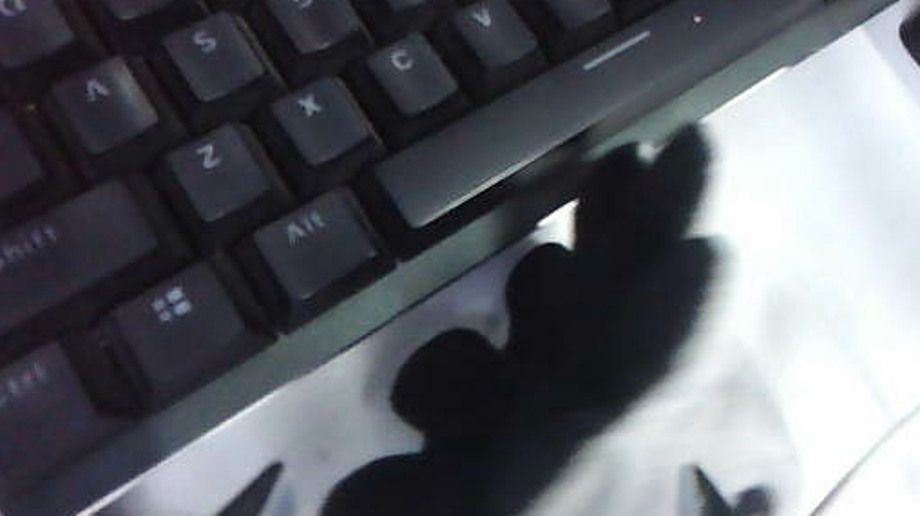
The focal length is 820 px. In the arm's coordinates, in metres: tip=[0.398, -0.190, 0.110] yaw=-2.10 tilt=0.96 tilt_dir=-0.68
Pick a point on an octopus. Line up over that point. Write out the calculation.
Octopus: pixel (567, 382)
Spot straight below the gripper: (426, 501)
Gap right in the picture ≈ 0.028 m
Gap up in the picture ≈ 0.025 m
Picture right, in the arm's axes = (cos(yaw), sin(yaw)) = (cos(-2.10), sin(-2.10)) = (-0.505, -0.863)
Picture up, in the arm's axes = (-sin(yaw), cos(yaw)) = (0.863, -0.505)
Move = gap right × picture right + gap up × picture up = 0.028 × (-0.505, -0.863) + 0.025 × (0.863, -0.505) = (0.007, -0.037) m
New position = tip + move = (0.398, -0.190) + (0.007, -0.037) = (0.405, -0.227) m
Length of the move = √(0.007² + (-0.037)²) = 0.038 m
Lined up already (within 0.02 m)? 0.038 ≥ 0.02, so no
